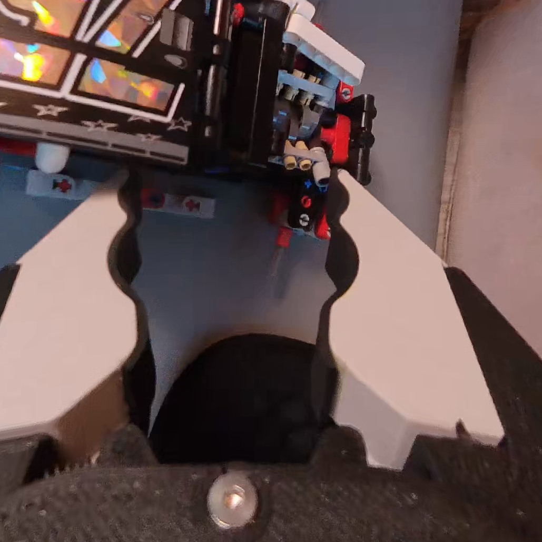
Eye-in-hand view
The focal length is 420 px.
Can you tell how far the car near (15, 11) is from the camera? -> It's 83 mm away.
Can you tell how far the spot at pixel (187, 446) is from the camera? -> It's 179 mm away.
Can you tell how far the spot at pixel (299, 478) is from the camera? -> It's 57 mm away.
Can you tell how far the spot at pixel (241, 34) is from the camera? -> It's 134 mm away.
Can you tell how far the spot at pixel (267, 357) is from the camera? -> It's 198 mm away.
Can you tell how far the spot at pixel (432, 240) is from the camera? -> It's 273 mm away.
